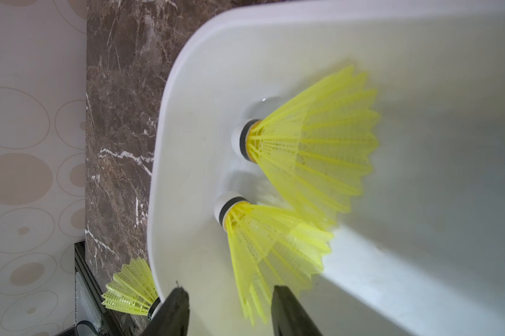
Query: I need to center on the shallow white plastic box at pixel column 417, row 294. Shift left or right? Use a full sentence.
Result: The side of the gripper that the shallow white plastic box at pixel column 417, row 294 is on is the right.
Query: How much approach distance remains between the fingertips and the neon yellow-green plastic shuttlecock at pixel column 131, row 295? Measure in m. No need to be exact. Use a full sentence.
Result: The fingertips would come level with the neon yellow-green plastic shuttlecock at pixel column 131, row 295 after a forward move of 0.10 meters.
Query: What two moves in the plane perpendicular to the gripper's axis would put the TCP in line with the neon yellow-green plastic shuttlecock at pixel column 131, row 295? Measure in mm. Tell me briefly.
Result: Move 119 millimeters left and 133 millimeters down.
